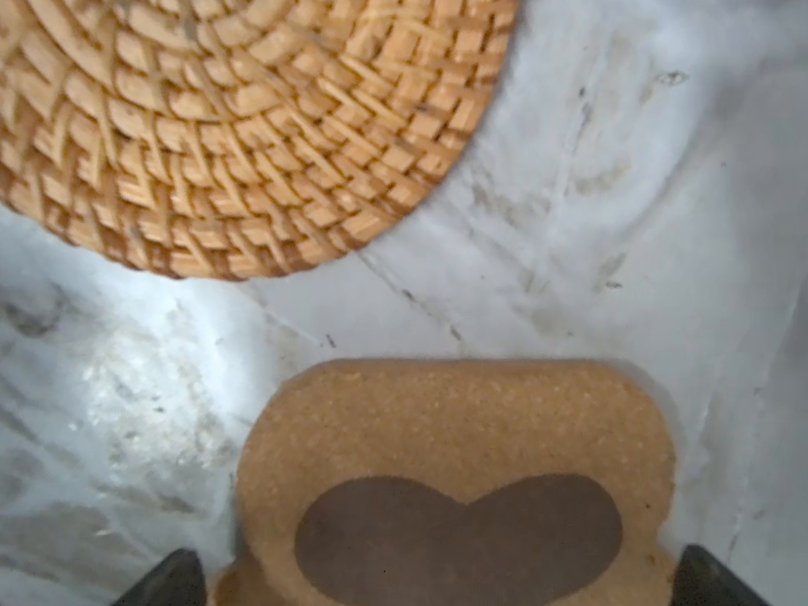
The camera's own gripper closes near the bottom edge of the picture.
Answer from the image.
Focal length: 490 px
Q: Depth estimate for the paw-shaped coaster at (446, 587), please. Answer in a sentence.
A: I'd say 10.4 centimetres.
Q: Work out how far left or right the paw-shaped coaster is from the claw. Tell me briefly.
A: 0.1 centimetres to the right, more or less.
